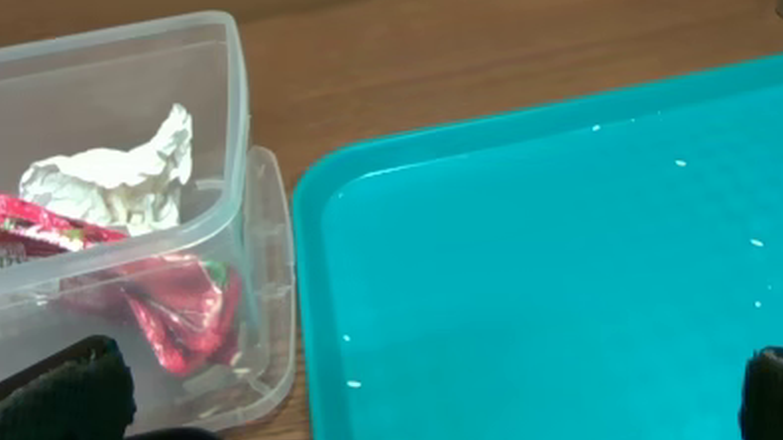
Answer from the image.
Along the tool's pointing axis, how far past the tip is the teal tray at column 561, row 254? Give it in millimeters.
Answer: 197 mm
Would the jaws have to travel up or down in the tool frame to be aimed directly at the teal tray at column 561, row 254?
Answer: down
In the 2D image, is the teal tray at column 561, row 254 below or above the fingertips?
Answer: above
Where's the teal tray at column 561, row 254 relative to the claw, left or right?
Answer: right
